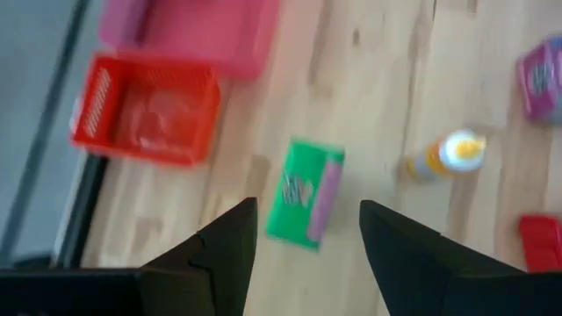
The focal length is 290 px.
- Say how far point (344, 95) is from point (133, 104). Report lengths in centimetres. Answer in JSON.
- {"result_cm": 26.8}
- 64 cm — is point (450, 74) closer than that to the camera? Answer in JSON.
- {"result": true}
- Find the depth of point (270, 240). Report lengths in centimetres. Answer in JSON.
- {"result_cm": 32.1}
